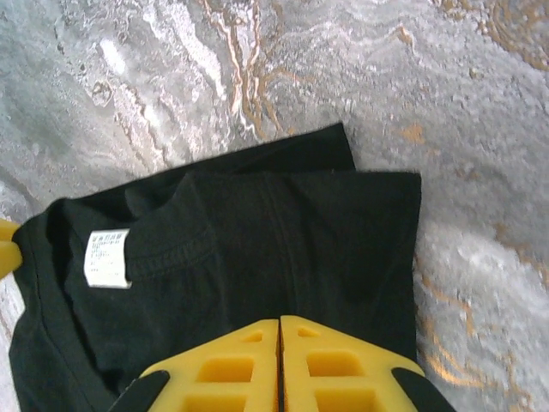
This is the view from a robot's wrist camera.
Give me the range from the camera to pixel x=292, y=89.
15.6 cm.
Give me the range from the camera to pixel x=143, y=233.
15.6 cm.
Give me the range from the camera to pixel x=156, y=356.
15.7 cm.
